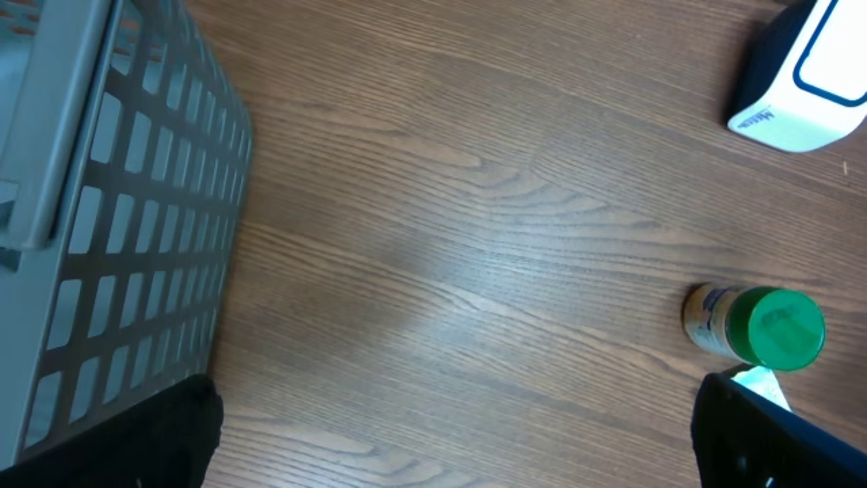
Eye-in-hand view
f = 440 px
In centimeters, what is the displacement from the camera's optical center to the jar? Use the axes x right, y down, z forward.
(25.3, 6.2, 34.3)
